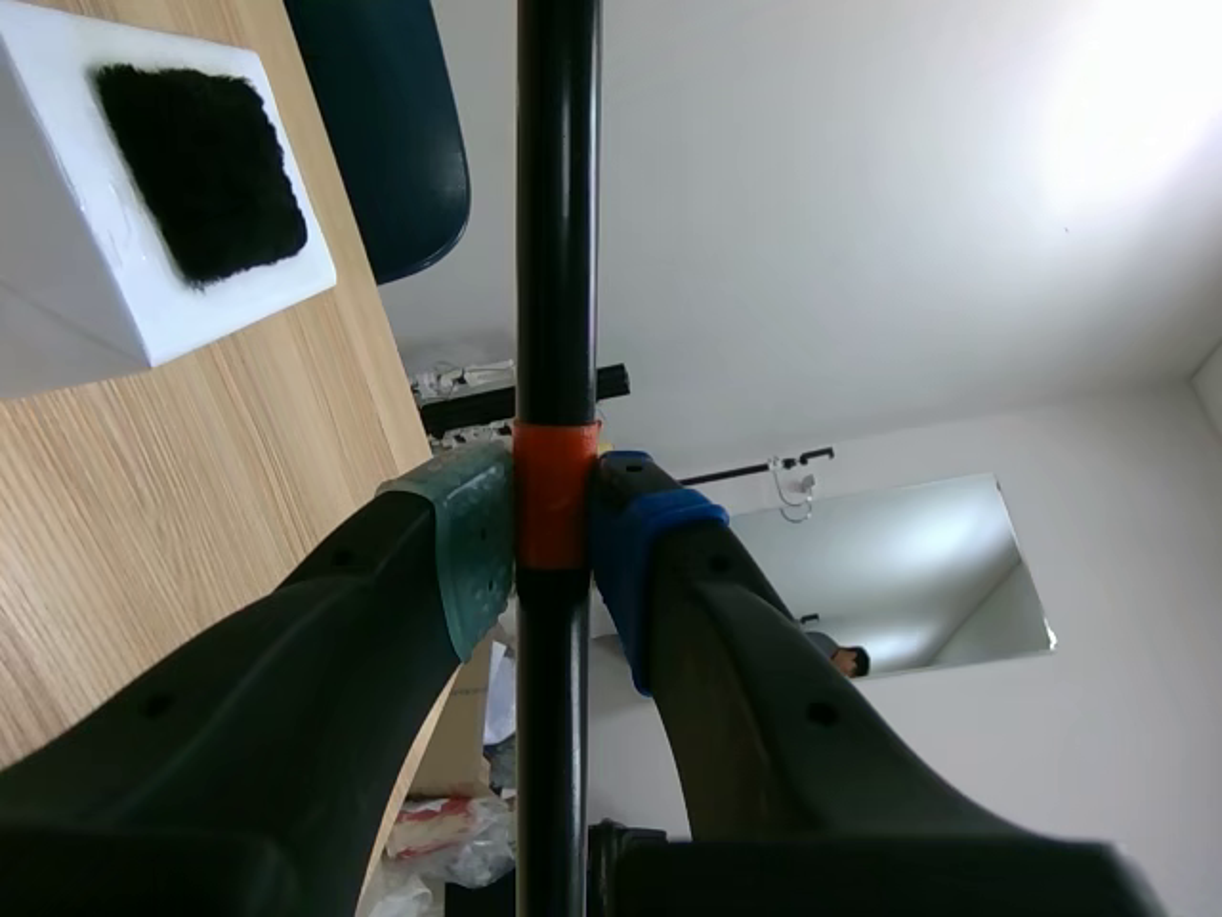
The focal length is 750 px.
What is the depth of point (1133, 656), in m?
2.25
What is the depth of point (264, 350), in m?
0.45
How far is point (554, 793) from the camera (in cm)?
12.4
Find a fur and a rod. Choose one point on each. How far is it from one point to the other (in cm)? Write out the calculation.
Fur: pixel (201, 165), depth: about 26.4 cm
Rod: pixel (558, 230), depth: about 11.2 cm
Difference across the image: about 15.8 cm
Depth difference = 26.4 - 11.2 = 15.2 cm
Distance = sqrt(difference across the image^2 + depth difference^2) = sqrt(15.8^2 + 15.2^2) = 21.9 cm
